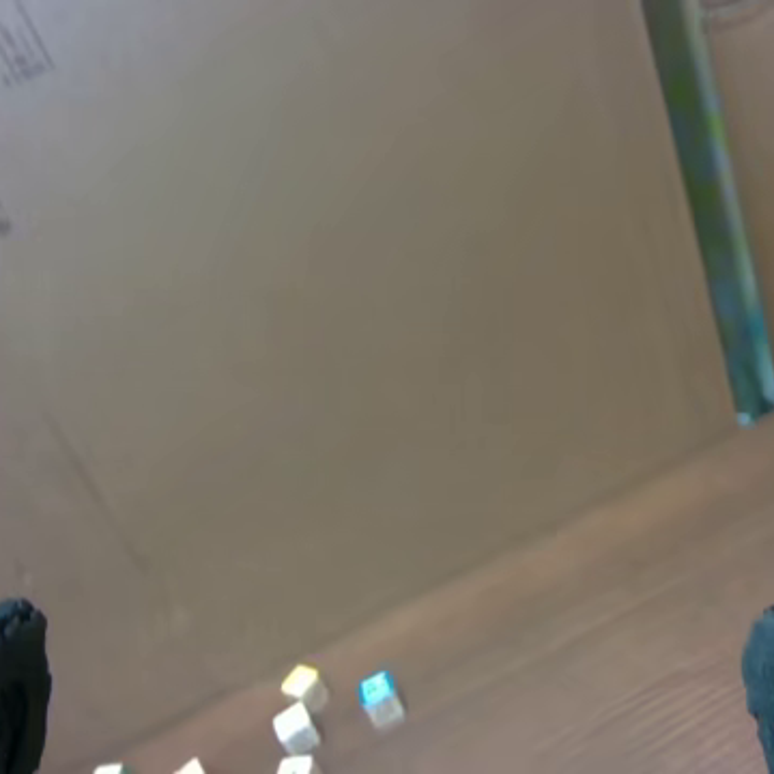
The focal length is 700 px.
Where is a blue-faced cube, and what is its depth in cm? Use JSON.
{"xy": [383, 708], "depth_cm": 62.0}
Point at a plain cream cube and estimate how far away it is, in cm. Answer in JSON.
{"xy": [297, 732], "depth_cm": 62.1}
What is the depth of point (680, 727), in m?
0.51
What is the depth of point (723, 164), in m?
0.73
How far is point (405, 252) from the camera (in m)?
0.67
